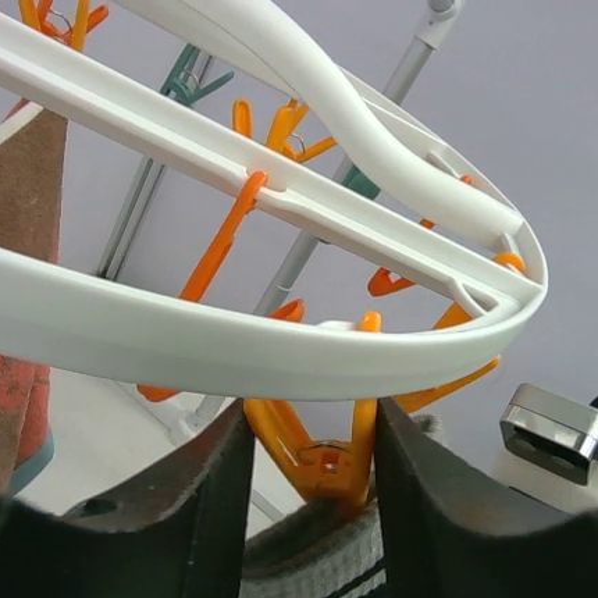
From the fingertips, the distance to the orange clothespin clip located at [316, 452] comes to 0.8 in.
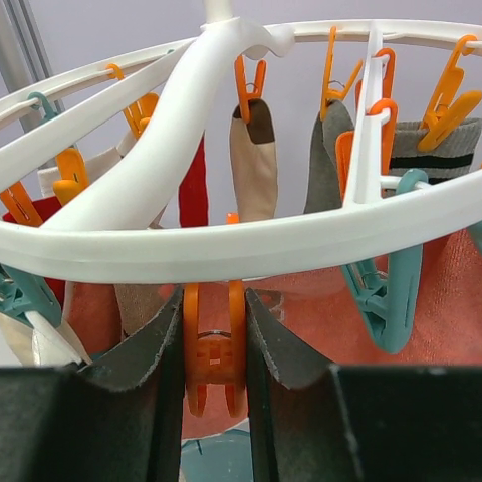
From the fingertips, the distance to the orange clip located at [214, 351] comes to 1.1 in.
